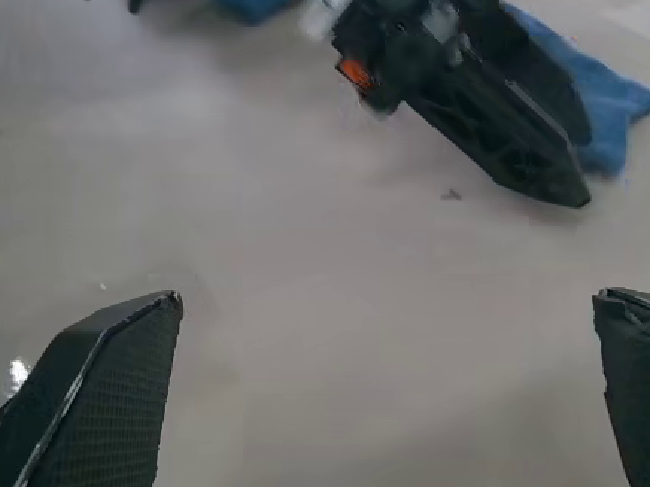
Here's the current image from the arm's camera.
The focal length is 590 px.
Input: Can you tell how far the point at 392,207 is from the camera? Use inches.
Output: The camera is 9.0 in from the point at 392,207.
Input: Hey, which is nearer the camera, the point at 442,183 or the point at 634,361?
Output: the point at 634,361
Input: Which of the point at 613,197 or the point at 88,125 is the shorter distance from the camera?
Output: The point at 613,197 is closer.
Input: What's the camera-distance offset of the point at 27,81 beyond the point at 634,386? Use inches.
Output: Looks like 9.3 in.
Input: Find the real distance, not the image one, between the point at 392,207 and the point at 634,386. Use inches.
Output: Looks like 5.9 in.
